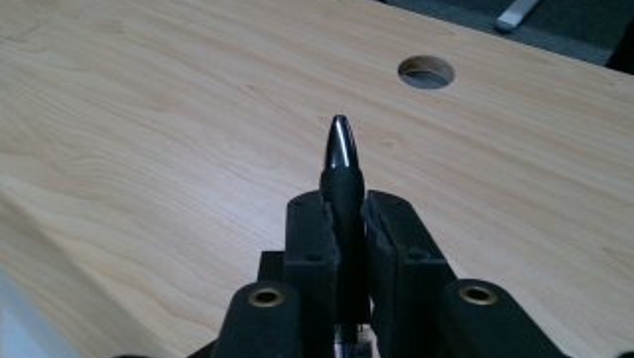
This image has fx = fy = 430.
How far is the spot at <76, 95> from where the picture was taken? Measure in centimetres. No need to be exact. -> Close to 38 cm.
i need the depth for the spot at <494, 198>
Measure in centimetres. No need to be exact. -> About 30 cm from the camera.
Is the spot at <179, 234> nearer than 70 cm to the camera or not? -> yes
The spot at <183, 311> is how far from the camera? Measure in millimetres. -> The camera is 251 mm from the spot at <183, 311>.
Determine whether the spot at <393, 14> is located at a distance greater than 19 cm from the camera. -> yes
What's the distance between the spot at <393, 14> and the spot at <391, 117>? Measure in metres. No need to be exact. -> About 0.15 m apart.
